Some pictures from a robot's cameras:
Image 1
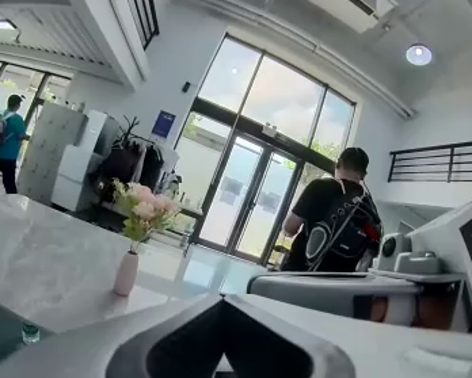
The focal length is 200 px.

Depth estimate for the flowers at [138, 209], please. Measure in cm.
Roughly 49 centimetres.
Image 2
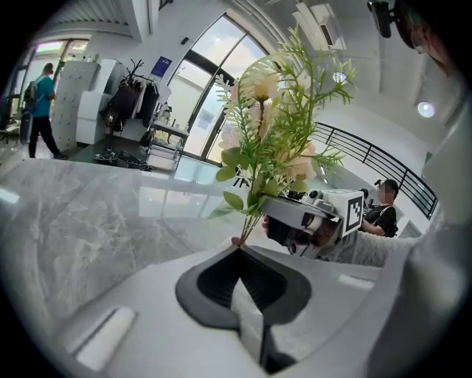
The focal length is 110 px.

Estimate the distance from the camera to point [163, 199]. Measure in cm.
Roughly 34 centimetres.
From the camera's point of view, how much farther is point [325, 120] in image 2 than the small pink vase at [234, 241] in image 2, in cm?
Roughly 315 centimetres.
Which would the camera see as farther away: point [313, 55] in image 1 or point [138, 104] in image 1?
Point [313, 55] in image 1.
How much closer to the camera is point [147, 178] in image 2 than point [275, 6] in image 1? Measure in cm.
319 centimetres.
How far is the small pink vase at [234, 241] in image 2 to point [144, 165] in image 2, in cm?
Roughly 218 centimetres.
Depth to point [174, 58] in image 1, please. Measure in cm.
Roughly 350 centimetres.
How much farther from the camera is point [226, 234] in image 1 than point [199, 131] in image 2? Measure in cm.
107 centimetres.
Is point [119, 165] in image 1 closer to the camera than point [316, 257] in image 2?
No.
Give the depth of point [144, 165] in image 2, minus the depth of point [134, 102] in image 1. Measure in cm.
-178 centimetres.
